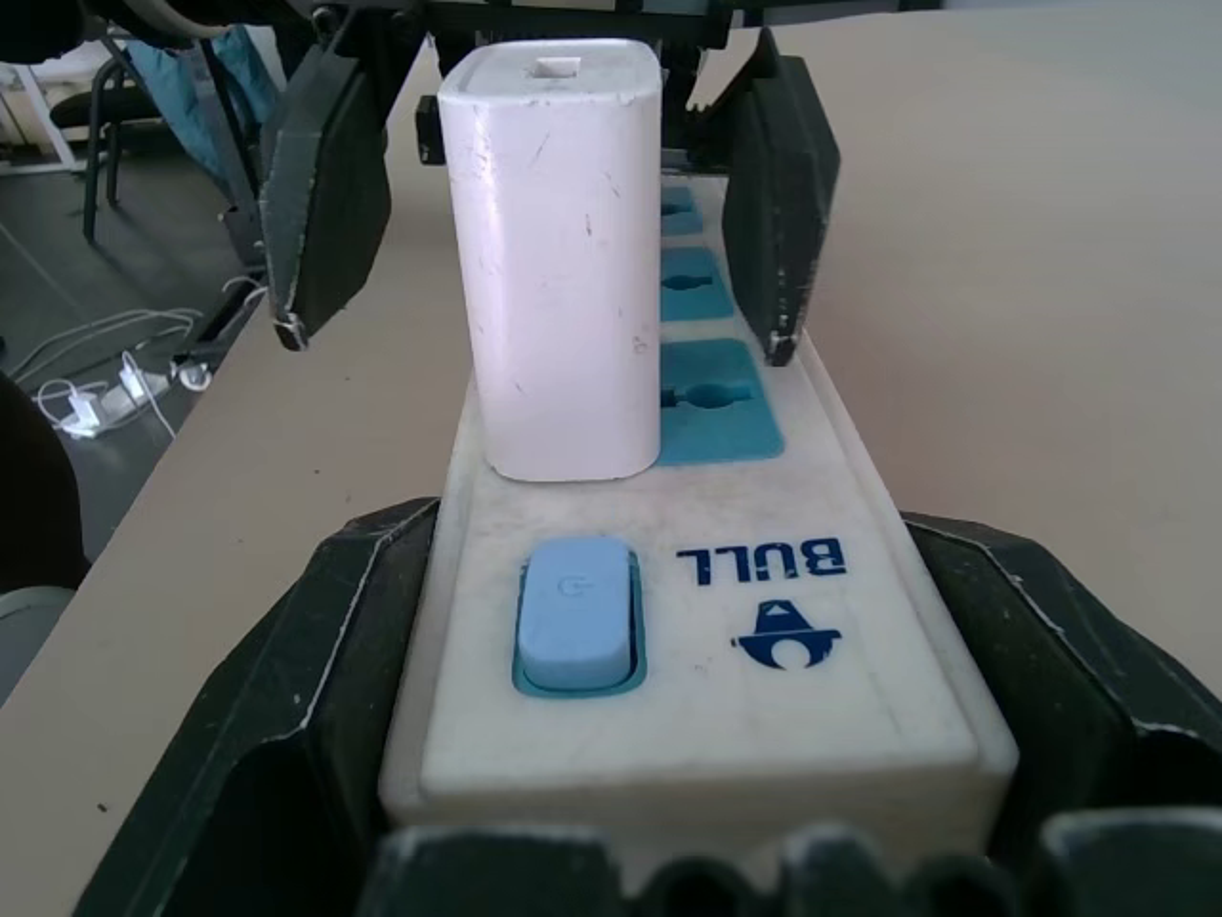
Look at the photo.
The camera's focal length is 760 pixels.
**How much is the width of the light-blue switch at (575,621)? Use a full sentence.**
Side to side, the width of the light-blue switch at (575,621) is about 1.1 centimetres.

